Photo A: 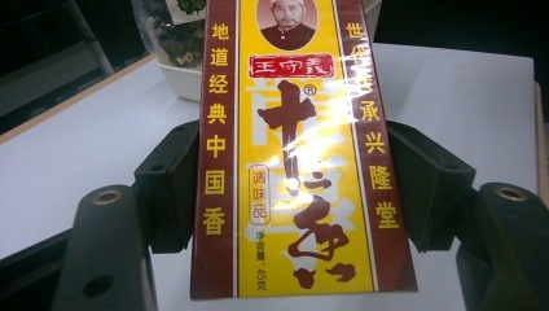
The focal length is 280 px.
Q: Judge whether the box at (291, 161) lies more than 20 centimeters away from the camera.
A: no
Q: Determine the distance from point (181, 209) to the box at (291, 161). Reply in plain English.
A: I'd say 3.1 centimeters.
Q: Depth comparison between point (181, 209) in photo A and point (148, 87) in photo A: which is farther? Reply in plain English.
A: The more distant is point (148, 87) in photo A.
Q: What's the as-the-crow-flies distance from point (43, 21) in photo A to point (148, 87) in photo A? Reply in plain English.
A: The distance is about 145.9 centimeters.
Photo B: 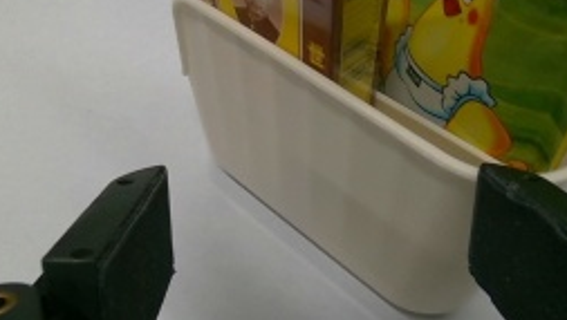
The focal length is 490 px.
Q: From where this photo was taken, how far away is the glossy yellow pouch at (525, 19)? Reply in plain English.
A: It's about 11.4 centimeters away.
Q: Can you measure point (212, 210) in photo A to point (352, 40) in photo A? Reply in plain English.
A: Just about 6.8 centimeters.
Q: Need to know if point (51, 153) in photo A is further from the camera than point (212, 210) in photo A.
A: yes
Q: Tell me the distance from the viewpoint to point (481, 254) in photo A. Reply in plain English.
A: Point (481, 254) in photo A sits about 5.7 centimeters away.
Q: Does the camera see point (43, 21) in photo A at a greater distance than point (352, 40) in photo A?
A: yes
